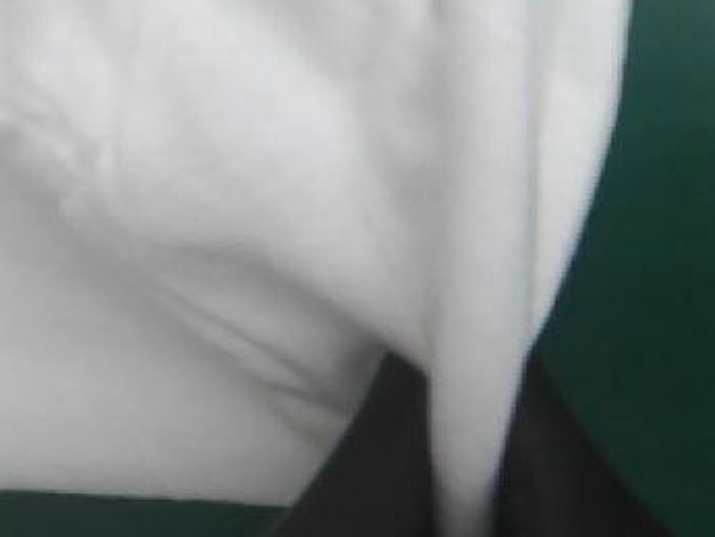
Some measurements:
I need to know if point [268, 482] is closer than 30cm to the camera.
yes
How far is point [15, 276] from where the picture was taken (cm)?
That's 13.7cm.
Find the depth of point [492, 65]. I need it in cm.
10.5cm, roughly.
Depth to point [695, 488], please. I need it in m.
Roughly 0.141m from the viewpoint.
